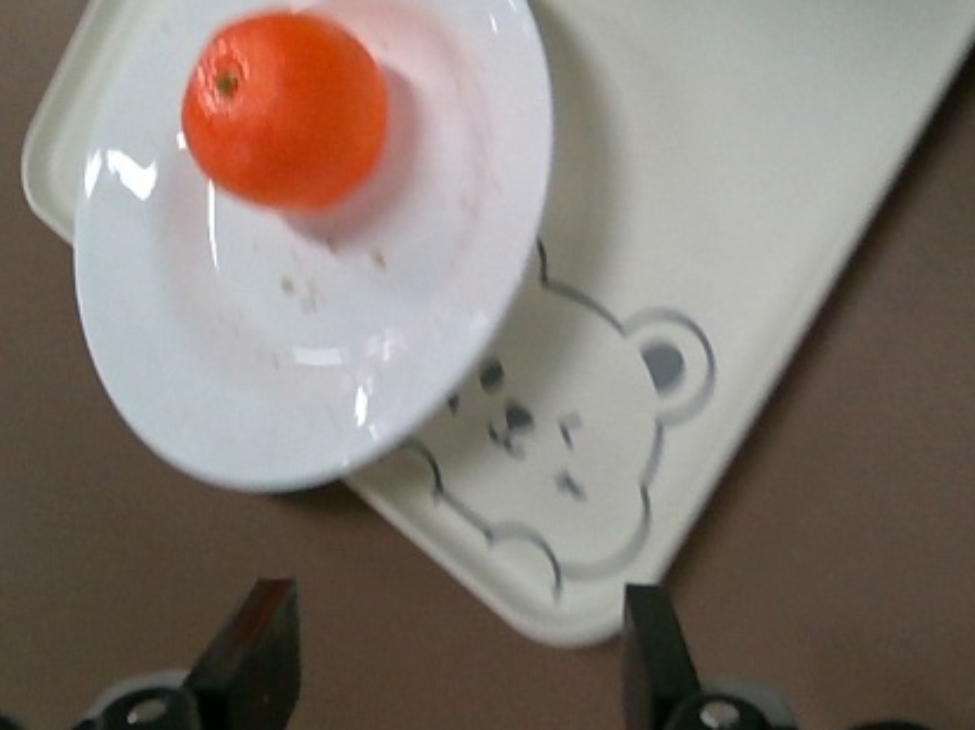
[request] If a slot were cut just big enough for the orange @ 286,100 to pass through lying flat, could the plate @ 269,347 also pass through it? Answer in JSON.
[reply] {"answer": "no"}
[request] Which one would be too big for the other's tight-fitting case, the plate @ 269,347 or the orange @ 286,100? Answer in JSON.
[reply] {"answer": "the plate"}
